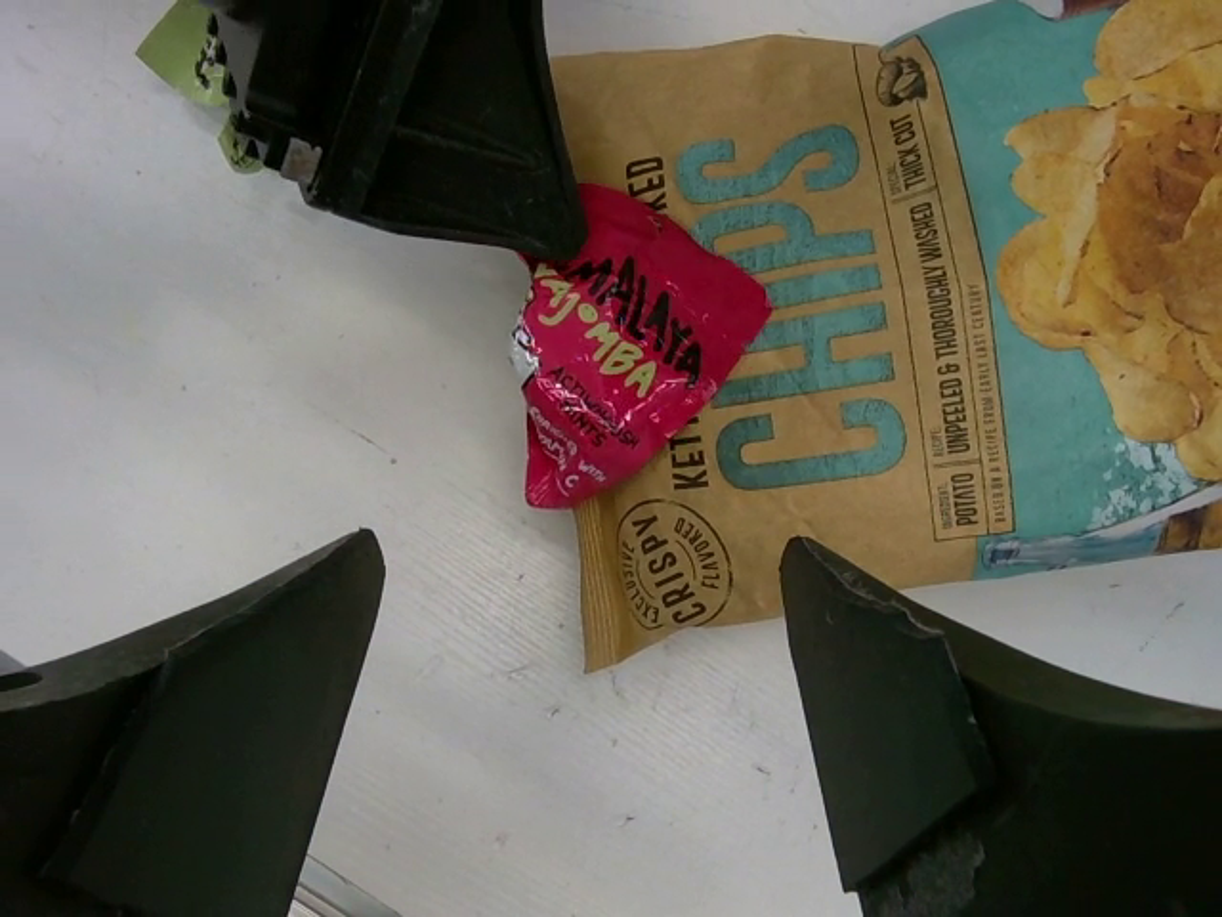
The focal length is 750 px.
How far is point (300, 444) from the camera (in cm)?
29.2
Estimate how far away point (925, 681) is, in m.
0.08
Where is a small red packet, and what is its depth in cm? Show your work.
Pixel: (634, 329)
Opposite edges: (527, 460), (687, 234)
Size in the image = √((687 - 527)² + (460 - 234)²) = 277 px
Physical size ≈ 8.9 cm
Distance from the camera = focal length · physical size / size in the image = 750 · 8.9 / 277 = 24.1 cm
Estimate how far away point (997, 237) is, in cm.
19.9
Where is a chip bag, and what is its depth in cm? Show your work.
Pixel: (974, 209)
Opposite edges: (888, 46), (916, 582)
Size in the image = √((916 - 888)² + (582 - 46)²) = 537 px
Physical size ≈ 15.7 cm
Distance from the camera = focal length · physical size / size in the image = 750 · 15.7 / 537 = 21.9 cm
